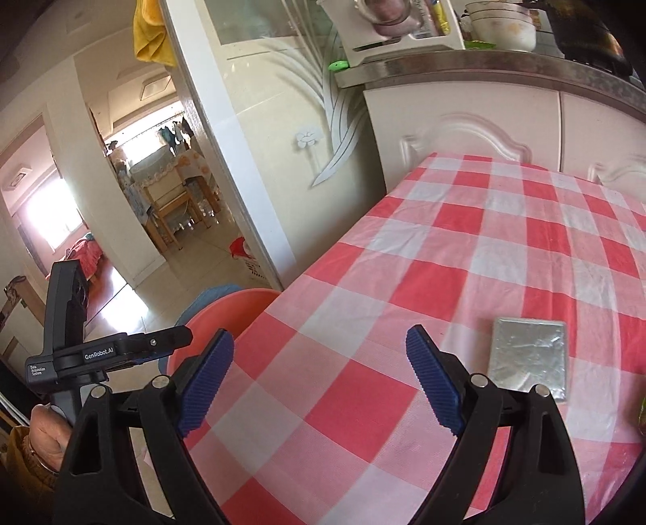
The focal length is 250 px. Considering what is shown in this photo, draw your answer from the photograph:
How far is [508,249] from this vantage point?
0.613 ft

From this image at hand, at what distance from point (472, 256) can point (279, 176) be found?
38.3 centimetres

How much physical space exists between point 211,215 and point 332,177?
223.3cm

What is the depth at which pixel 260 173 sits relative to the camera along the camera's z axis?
428 mm

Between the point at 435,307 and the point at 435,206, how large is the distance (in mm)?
155

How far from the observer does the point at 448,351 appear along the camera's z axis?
0.14 m

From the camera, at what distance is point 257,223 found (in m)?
0.42

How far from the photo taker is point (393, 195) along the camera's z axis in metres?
0.33

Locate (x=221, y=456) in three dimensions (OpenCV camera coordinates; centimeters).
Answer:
(-7.2, 14.1, 12.9)

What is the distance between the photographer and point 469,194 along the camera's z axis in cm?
27.4

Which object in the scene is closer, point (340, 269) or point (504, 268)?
point (504, 268)

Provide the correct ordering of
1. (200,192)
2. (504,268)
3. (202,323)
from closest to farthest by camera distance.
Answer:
(504,268)
(202,323)
(200,192)

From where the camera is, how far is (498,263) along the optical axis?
18.0 cm

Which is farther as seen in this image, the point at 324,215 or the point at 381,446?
the point at 324,215

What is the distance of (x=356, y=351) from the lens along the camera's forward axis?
6.76 inches

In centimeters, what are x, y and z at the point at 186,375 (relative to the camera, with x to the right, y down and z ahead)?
(-4.8, 4.1, 7.4)

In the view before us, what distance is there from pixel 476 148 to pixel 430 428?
1.481 ft
